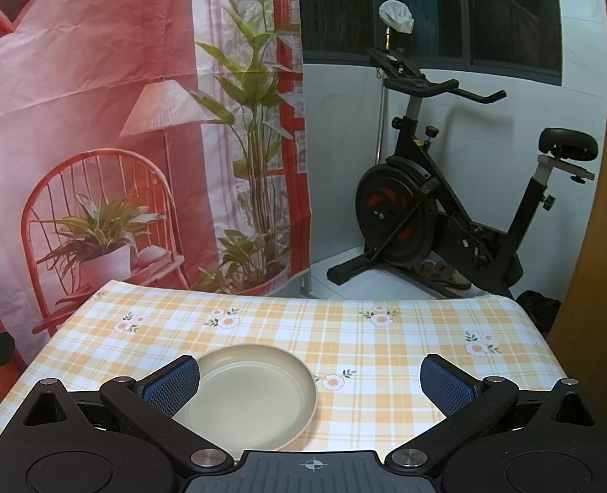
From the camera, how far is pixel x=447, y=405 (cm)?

9.9 cm.

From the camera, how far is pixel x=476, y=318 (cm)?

54.6 cm.

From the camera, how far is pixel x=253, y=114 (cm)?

94.4 cm.

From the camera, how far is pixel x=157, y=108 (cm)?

72.8 cm.

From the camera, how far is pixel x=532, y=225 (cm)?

118.6 cm.

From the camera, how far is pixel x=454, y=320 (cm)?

55.0 cm.

